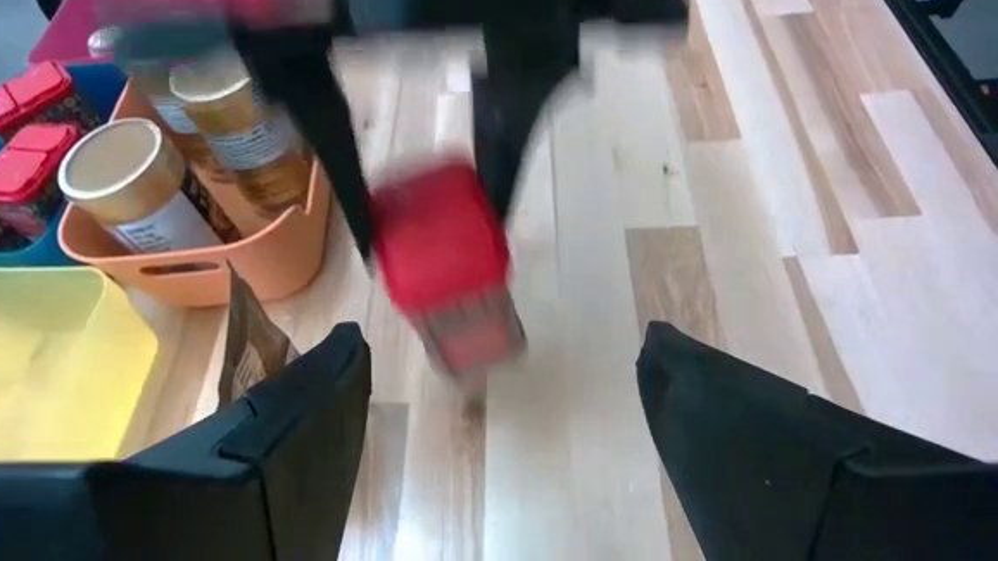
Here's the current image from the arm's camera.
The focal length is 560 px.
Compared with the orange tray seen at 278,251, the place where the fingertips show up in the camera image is lower.
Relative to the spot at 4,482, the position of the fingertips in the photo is higher.
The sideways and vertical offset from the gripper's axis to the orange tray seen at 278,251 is 111 mm to the left and 53 mm down.
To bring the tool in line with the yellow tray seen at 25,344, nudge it left.
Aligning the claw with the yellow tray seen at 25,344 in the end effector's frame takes 305 mm to the left and 132 mm down.
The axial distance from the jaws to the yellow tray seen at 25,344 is 240 mm.
